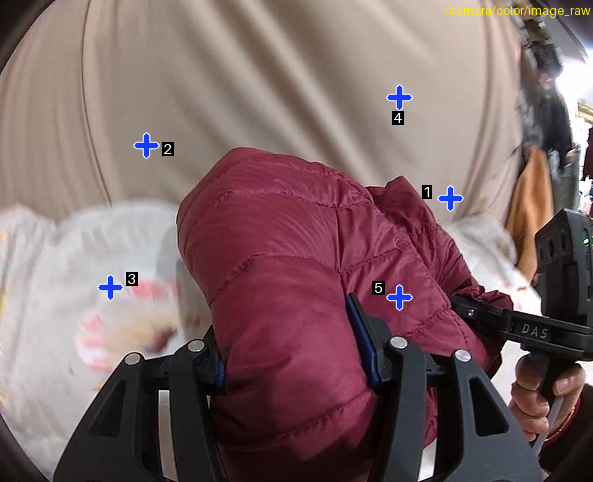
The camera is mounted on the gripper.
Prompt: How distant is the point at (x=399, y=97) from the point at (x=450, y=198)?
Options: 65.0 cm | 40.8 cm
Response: 40.8 cm

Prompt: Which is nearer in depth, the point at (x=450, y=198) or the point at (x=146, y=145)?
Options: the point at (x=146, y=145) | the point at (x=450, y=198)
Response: the point at (x=146, y=145)

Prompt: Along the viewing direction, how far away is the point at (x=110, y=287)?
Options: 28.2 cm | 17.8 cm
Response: 28.2 cm

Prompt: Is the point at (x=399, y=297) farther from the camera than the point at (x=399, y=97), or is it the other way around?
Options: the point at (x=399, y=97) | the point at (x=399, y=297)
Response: the point at (x=399, y=97)

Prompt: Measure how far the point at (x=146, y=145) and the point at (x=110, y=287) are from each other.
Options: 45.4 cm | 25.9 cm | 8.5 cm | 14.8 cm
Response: 25.9 cm

